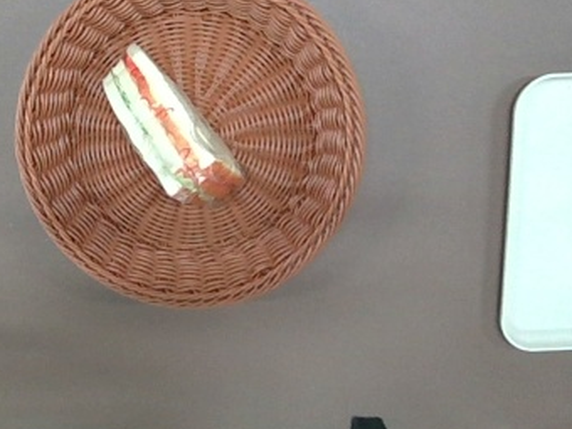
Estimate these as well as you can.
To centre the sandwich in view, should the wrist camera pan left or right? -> left
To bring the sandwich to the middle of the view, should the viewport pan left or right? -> left
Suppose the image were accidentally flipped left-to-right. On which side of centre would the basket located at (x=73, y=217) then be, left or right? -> right
